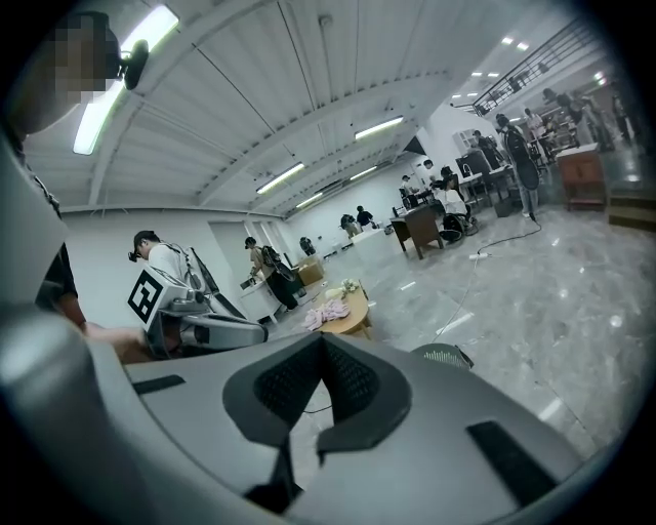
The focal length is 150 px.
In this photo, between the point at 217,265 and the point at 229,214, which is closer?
the point at 217,265

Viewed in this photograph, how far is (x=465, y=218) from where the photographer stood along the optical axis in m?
2.091

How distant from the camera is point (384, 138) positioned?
372.4cm

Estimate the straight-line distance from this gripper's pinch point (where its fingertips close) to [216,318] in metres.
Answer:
0.171

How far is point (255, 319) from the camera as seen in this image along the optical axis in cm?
291.8

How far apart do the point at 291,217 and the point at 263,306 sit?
3381 mm

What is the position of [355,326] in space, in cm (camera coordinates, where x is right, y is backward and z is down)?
(20.0, -93.7, 43.8)

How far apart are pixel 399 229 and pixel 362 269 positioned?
1.188m

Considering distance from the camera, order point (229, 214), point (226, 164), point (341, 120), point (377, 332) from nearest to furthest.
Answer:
1. point (377, 332)
2. point (226, 164)
3. point (341, 120)
4. point (229, 214)

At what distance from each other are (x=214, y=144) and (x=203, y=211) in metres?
1.665

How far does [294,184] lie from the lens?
421.7 cm

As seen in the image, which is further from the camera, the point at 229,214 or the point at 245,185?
the point at 229,214

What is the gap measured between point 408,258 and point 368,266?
98.8cm

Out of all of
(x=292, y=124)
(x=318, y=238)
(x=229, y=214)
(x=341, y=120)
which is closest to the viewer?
(x=292, y=124)

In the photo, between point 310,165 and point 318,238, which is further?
point 318,238

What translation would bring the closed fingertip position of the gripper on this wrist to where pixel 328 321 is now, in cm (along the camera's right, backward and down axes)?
(4.2, -103.6, 43.3)

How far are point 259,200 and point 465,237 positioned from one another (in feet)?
16.024

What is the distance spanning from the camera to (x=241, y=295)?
9.381 ft

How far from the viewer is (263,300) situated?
112.17 inches

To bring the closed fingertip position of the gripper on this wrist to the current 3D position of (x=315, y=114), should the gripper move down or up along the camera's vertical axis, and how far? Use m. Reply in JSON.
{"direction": "up", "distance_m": 2.297}

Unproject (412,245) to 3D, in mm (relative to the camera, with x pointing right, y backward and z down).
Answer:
(1901, -3069, -270)

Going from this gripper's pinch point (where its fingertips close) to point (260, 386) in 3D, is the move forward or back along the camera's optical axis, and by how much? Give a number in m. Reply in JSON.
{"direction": "back", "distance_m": 0.053}

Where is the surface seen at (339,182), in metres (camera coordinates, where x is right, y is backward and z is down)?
(0.526, -4.849, -2.531)

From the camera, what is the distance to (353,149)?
3638 millimetres

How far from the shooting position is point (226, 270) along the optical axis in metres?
2.865

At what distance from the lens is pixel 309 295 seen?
3524 millimetres

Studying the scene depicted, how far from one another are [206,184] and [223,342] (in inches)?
131.08
